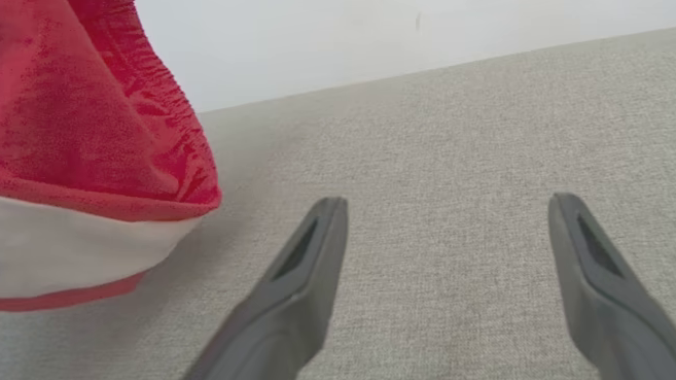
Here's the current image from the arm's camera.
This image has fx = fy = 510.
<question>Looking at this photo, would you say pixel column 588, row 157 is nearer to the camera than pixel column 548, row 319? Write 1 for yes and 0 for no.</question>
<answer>0</answer>
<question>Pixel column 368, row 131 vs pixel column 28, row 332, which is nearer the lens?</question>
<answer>pixel column 28, row 332</answer>
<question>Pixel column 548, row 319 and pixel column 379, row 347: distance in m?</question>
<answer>0.066</answer>
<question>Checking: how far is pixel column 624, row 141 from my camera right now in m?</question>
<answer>0.241</answer>
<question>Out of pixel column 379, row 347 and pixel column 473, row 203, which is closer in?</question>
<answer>pixel column 379, row 347</answer>
